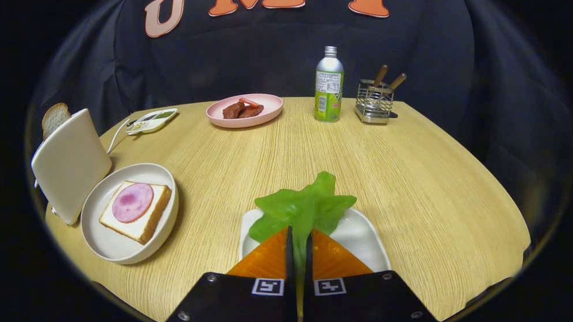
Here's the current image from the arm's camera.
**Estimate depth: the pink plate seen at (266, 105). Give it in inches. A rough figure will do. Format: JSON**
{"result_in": 22}

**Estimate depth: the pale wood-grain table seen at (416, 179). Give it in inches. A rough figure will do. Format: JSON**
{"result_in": 10}

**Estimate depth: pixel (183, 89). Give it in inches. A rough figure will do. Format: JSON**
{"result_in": 29}

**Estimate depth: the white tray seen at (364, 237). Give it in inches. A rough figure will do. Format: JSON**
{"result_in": 6}

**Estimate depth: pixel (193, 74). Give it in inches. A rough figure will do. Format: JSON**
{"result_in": 27}

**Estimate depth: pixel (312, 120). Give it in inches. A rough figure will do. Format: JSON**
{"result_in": 18}

